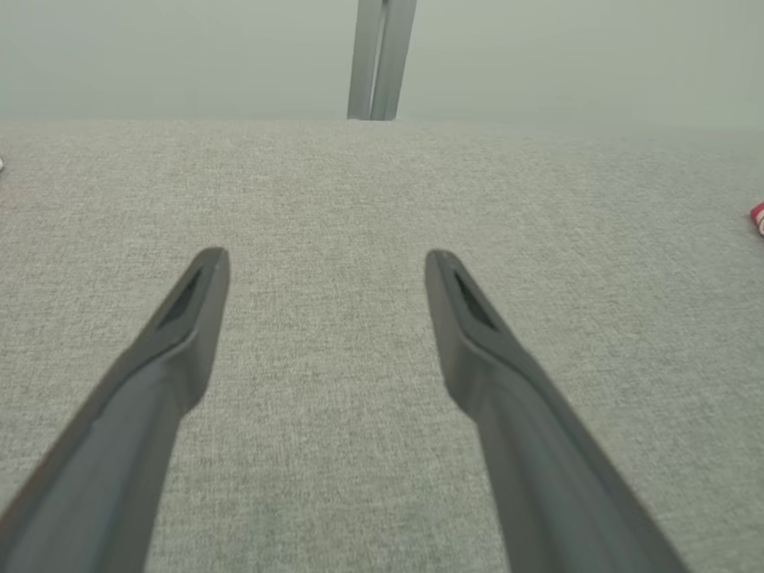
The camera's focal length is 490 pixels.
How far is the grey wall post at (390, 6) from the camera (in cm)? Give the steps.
Actual span: about 7.7 cm
Edge pixels: (358, 3), (414, 9)
Apparent span = sqrt((414 - 358)^2 + (9 - 3)^2) = 56 px
Distance from the camera = focal length * actual span / apparent span = 490 * 7.7 / 56 = 67.4 cm
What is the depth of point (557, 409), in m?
0.069
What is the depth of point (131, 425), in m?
0.066
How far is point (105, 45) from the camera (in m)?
0.631
